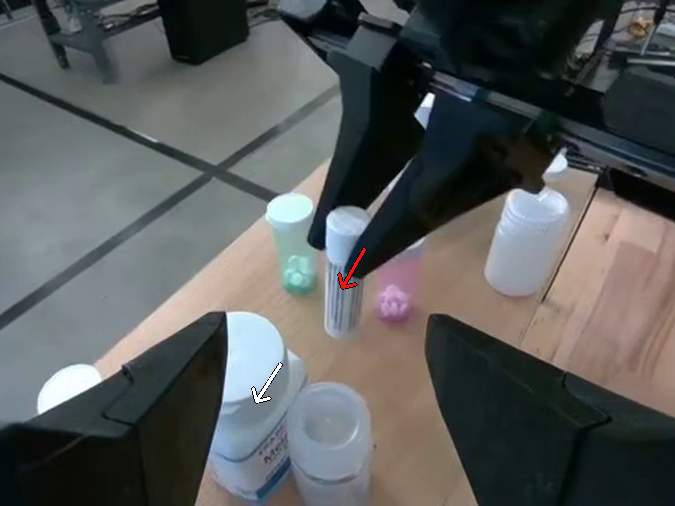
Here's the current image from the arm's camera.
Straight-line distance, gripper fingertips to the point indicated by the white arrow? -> 62 millimeters
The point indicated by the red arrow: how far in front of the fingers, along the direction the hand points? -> 99 millimeters
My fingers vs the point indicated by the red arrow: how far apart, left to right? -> right: 12 millimeters
